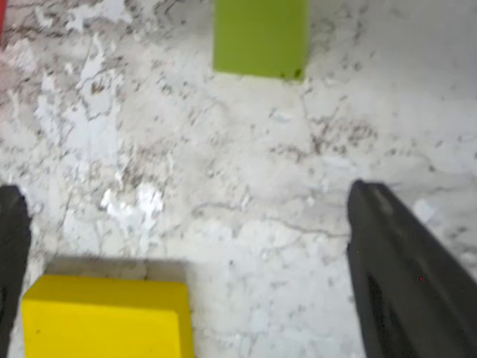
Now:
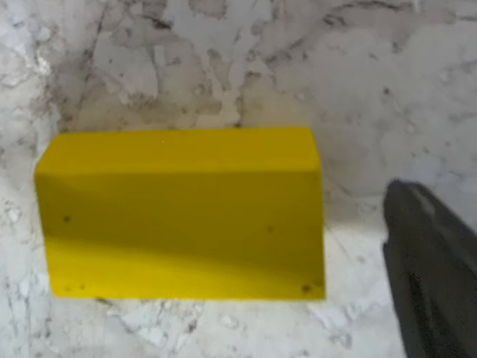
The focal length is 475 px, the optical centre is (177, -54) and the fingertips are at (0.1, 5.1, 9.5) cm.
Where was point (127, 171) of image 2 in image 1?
[70, 304]
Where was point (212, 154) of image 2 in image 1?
[120, 297]
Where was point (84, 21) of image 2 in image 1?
[59, 203]
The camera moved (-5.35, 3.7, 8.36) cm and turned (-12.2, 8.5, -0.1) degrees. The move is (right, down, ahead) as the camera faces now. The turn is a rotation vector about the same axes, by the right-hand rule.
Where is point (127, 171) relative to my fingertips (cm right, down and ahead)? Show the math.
Match in image 1: (70, 304)
Lens distortion: small
Without the rotation = (70, 304) rotated by (12.2, -8.5, 0.1) degrees = (11, 176)
Disparity in x = 11 - 127 = -116 px
Pixels from centre = 11 - 177 = -166 px
Depth = (focal length * move right - pixels from centre * move ahead) / disparity = (475 * (-5.35) - (-166) * 8.36) / (-116) = (-2541.25 - (-1387.76)) / (-116) = -1153.49 / (-116) = 9.9 cm
Right of the camera ~ -1.0 cm
Down from the camera ~ 4.4 cm
Offset = (right, down, depth) - fingertips = (-1.0, 4.4, 9.9) - (0.1, 5.1, 9.5) = (-1.1, -0.7, 0.4) cm
Between the fingers? maybe
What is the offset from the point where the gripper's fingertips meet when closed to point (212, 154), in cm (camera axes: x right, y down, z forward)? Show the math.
Match in image 1: (120, 297)
Lens distortion: small
Without the rotation = (120, 297) rotated by (12.2, -8.5, 0.1) degrees = (57, 167)
Disparity in x = 57 - 212 = -155 px
Pixels from centre = 57 - 177 = -120 px
Depth = (focal length * move right - pixels from centre * move ahead) / disparity = (475 * (-5.35) - (-120) * 8.36) / (-155) = (-2541.25 - (-1003.2)) / (-155) = -1538.05 / (-155) = 9.9 cm
Right of the camera ~ 0.7 cm
Down from the camera ~ 4.1 cm
Offset = (right, down, depth) - fingertips = (0.7, 4.1, 9.9) - (0.1, 5.1, 9.5) = (0.6, -1.0, 0.4) cm
Between the fingers? maybe
